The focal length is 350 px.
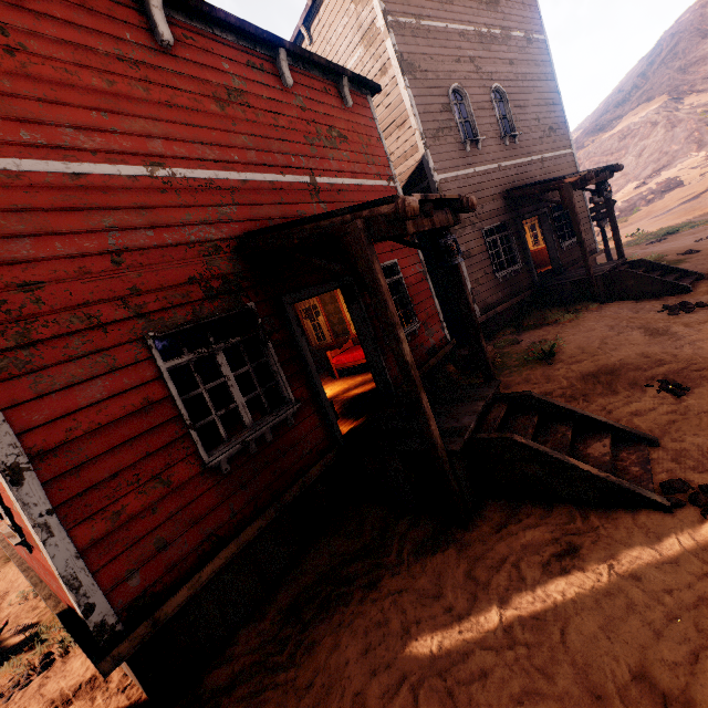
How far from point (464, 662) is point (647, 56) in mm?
76628

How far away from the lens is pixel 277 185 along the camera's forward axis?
5320 mm

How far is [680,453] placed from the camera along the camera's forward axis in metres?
3.96

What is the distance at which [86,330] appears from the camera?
3.19 m

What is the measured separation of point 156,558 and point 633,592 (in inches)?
159

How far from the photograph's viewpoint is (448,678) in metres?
2.66

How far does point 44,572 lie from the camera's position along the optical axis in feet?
12.3

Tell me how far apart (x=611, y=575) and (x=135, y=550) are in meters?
4.11

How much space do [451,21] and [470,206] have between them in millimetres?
9463

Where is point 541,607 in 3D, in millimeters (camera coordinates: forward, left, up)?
(2943, -1559, -2111)

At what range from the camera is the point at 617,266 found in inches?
423

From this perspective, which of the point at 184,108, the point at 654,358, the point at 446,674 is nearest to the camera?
the point at 446,674

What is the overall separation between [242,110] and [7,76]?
2.68 metres

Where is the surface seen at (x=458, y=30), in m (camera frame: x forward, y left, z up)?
(10.34, -3.05, 9.45)

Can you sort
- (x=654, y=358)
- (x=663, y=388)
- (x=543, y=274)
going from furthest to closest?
(x=543, y=274) > (x=654, y=358) > (x=663, y=388)

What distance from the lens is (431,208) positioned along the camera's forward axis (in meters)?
4.11

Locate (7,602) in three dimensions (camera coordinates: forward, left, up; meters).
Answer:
(6.30, 6.17, -4.42)

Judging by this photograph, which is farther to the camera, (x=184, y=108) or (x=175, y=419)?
(x=184, y=108)

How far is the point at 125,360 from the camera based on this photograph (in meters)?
3.37

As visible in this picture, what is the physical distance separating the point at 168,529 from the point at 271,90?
629 cm

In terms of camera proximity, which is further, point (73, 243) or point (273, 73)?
point (273, 73)

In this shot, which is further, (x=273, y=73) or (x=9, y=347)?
(x=273, y=73)

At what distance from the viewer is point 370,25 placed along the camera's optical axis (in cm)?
923
